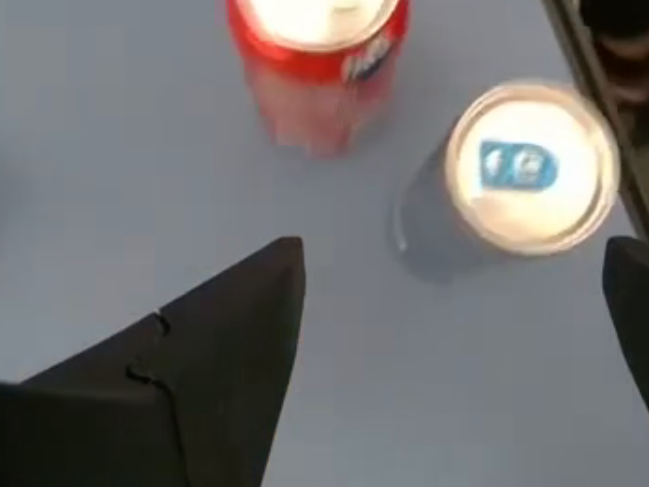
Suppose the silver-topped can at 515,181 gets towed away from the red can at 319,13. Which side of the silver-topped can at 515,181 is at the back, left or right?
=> Left.
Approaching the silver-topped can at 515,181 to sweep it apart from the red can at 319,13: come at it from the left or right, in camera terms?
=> Left.
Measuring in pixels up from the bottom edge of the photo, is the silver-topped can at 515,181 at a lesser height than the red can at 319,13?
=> Yes.
